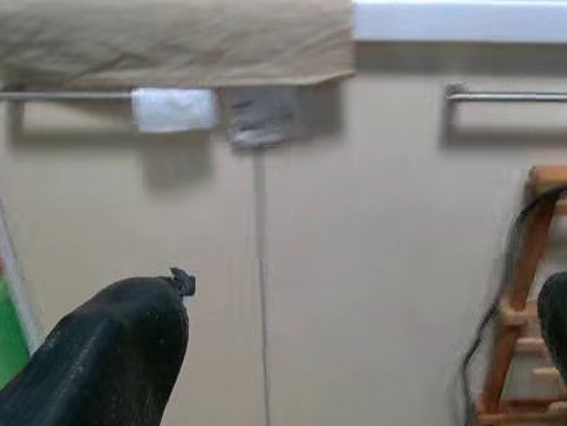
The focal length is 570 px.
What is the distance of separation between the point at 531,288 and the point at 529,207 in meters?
0.121

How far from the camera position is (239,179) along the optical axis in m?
0.600

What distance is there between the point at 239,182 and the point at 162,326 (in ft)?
1.692

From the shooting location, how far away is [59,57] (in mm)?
512

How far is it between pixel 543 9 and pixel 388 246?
28.3 cm

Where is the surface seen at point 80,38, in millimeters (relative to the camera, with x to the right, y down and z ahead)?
(-174, -149, 504)

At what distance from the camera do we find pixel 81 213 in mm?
617

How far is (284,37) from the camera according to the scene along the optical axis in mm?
506

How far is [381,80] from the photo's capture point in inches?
21.68

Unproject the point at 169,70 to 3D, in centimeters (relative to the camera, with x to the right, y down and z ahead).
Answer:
(-10.0, -12.4, 51.2)

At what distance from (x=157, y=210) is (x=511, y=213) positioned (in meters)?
0.383

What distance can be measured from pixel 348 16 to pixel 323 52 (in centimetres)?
3.8

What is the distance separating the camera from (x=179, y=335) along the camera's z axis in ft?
0.315

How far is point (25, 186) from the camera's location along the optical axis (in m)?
0.604

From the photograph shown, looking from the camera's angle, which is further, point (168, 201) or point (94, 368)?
point (168, 201)

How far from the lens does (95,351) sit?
0.071 meters

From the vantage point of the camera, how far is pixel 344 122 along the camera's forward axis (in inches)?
22.54

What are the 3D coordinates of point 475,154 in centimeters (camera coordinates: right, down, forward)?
(19.8, -6.0, 58.1)

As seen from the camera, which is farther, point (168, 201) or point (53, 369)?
point (168, 201)

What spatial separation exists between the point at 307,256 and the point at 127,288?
563mm

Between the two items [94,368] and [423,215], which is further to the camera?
[423,215]
